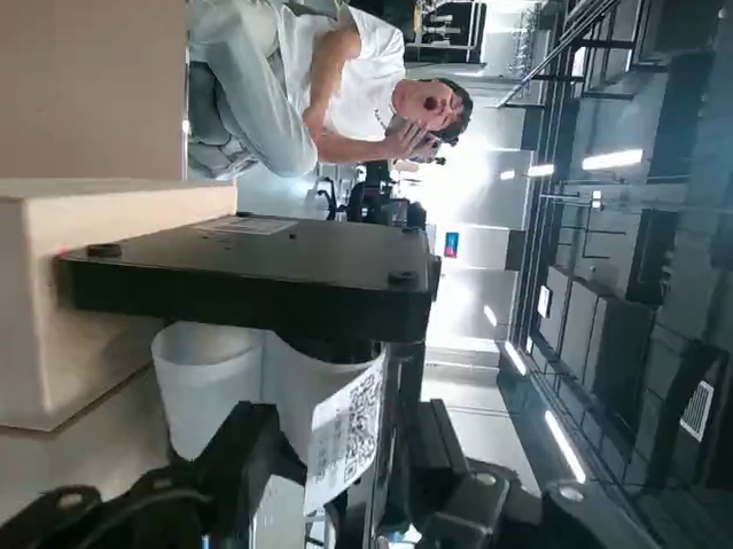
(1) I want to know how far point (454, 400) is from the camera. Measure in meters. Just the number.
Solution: 6.80
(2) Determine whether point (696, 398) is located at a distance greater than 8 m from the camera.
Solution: no
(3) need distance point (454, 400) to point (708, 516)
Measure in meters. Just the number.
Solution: 3.50
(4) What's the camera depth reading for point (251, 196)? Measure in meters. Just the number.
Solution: 2.66
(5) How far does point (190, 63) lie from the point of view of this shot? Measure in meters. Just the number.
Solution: 1.04
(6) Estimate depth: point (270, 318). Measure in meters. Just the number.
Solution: 0.17
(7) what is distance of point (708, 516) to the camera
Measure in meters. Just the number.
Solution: 3.64
